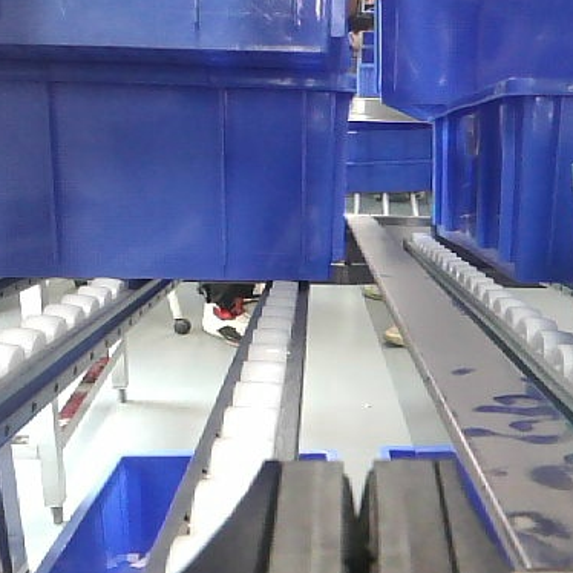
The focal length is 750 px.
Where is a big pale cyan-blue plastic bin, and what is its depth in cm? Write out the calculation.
Position in the image: (83, 169)
Endpoints: (124, 276), (129, 65)
Span in the image = sqrt((129 - 124)^2 + (276 - 65)^2) = 211 px
True span: about 17.2 cm
Depth = focal length * true span / span in the image = 750 * 17.2 / 211 = 61.1 cm
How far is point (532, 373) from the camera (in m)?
0.447
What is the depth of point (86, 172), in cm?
61.4
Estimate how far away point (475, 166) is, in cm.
81.5
